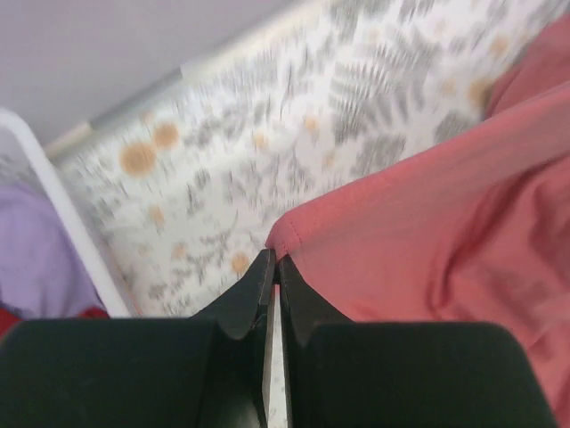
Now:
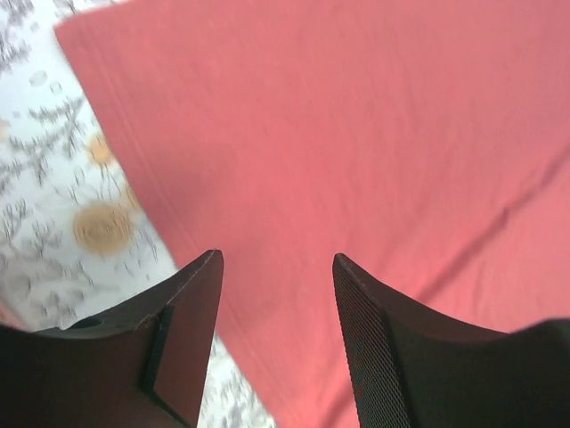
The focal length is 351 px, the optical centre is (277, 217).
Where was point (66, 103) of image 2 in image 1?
[219, 232]
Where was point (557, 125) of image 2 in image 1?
out of view
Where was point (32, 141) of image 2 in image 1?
[197, 255]
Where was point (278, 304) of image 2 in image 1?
hidden
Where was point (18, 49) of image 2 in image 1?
[197, 201]
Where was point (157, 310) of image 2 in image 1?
on the gripper
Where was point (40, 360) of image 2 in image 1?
on the gripper
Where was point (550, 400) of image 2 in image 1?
on the gripper
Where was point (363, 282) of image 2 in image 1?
on the gripper
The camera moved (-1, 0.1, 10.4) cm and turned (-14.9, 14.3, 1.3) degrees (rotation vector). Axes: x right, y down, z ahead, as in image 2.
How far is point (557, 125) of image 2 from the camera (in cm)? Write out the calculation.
Same point in image 1: out of view, so can't triangulate
Estimated depth ≈ 30.9 cm
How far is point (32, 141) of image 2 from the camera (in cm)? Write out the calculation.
Same point in image 1: (197, 255)
Lens distortion: small
With the camera's turn undone = (197, 255) rotated by (14.9, -14.3, -1.3) degrees = (96, 165)
Shift in x = 96 − 32 = 64 px
Pixels from centre = 96 − 277 = -181 px
Depth = (focal length × move right − pixels from centre × move ahead) / shift = (351 × (-1) − (-181) × 10.4) / 64 = (-351 − (-1882.4)) / 64 = 1531.4 / 64 = 23.9 cm
